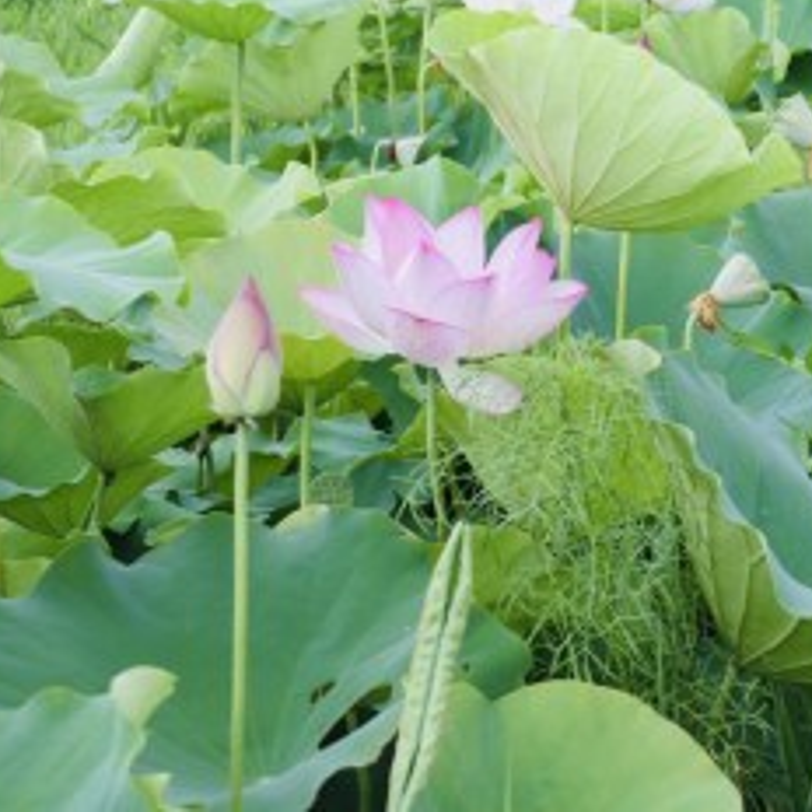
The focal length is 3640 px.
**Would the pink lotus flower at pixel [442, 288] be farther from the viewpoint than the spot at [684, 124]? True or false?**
false

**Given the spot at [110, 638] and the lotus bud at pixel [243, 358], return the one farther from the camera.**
the spot at [110, 638]

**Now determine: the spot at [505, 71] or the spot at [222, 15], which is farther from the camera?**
the spot at [222, 15]

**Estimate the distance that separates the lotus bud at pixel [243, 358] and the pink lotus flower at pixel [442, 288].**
~0.32 m

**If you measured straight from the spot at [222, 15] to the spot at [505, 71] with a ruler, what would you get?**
~1.38 m

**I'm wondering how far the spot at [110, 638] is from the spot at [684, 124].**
~0.72 m

